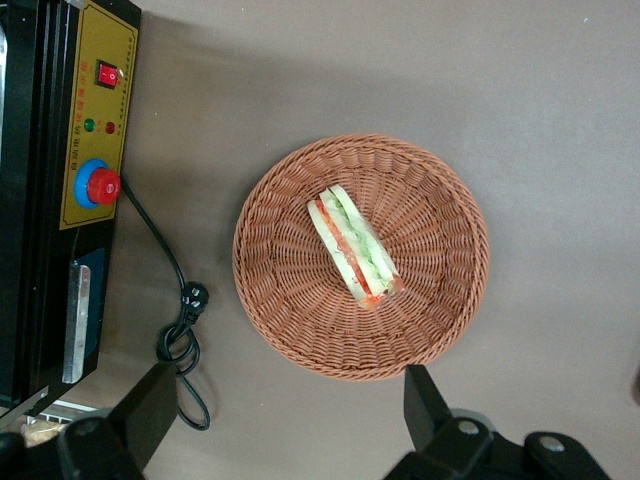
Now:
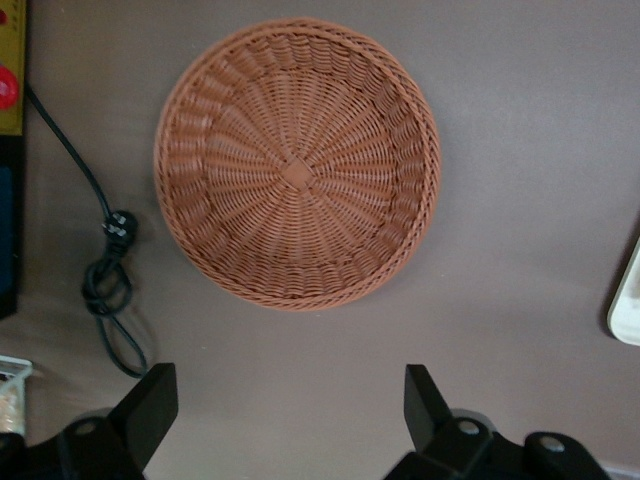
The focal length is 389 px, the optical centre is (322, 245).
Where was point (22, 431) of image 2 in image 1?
hidden
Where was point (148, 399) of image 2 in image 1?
on the gripper
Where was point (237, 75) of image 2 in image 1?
[308, 174]
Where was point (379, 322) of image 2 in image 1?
hidden
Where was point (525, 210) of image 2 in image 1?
[562, 292]
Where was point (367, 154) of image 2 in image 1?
[420, 243]
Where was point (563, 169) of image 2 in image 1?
[598, 257]
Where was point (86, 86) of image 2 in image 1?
[171, 176]
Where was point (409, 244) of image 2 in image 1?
[459, 325]
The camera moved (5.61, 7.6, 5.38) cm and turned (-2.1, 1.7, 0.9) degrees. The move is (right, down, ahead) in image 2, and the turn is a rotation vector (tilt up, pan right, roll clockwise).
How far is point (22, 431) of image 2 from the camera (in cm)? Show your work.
Match in image 1: hidden, so can't triangulate
Depth by eye ≈ 55.7 cm
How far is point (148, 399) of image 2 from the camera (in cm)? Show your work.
Match in image 1: it moves with the camera, so can't triangulate
Depth by eye ≈ 12.4 cm
